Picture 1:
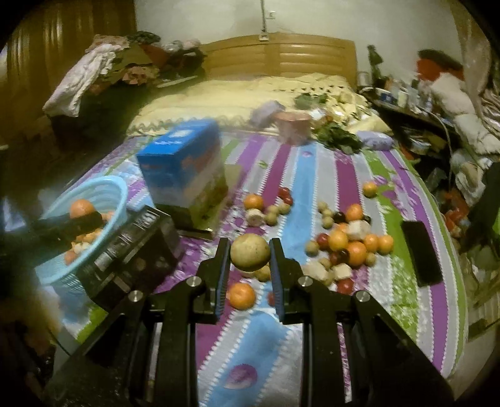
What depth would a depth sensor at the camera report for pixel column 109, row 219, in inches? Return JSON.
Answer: {"estimate_in": 15.7}
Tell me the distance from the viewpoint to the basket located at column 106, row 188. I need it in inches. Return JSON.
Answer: {"estimate_in": 16.5}
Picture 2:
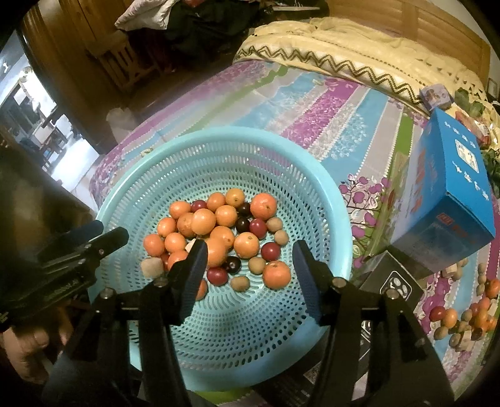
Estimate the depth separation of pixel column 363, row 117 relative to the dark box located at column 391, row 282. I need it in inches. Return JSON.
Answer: {"estimate_in": 10.1}
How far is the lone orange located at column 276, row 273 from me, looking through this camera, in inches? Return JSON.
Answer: {"estimate_in": 9.0}
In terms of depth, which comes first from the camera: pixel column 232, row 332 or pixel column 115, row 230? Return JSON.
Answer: {"estimate": "pixel column 115, row 230"}
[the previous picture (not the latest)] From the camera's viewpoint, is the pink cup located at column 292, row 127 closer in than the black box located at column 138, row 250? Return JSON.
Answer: {"estimate": false}
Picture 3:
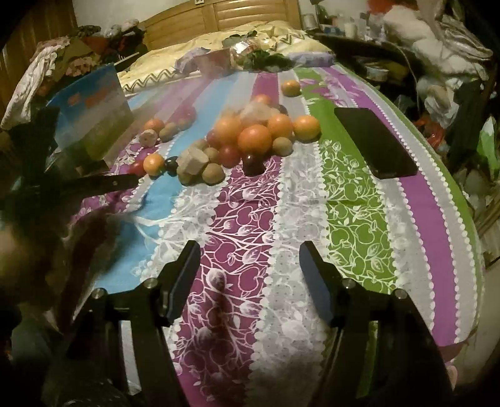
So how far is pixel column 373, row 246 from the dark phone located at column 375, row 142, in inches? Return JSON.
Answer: {"estimate_in": 6.1}
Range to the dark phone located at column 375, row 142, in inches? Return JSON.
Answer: {"estimate_in": 8.4}
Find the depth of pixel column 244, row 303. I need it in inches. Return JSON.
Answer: {"estimate_in": 5.1}
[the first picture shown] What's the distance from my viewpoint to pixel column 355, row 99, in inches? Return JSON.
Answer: {"estimate_in": 32.2}
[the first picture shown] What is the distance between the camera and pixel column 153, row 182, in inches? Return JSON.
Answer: {"estimate_in": 11.7}
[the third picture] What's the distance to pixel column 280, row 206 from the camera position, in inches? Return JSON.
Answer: {"estimate_in": 7.3}
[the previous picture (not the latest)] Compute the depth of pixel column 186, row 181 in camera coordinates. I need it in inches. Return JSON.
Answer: {"estimate_in": 13.2}
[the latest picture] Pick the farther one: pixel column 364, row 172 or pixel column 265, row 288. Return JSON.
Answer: {"estimate": "pixel column 364, row 172"}
